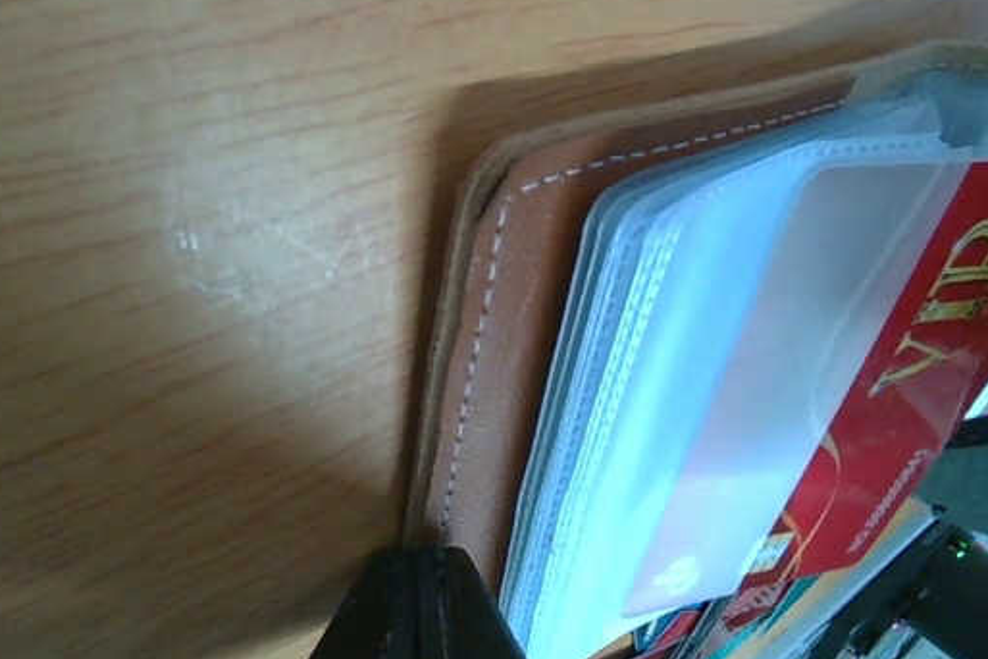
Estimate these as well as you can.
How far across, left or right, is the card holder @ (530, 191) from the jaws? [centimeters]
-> right: 1.0cm
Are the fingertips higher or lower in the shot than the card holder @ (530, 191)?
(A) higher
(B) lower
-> (B)
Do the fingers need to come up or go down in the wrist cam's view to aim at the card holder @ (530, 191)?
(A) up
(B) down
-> (A)
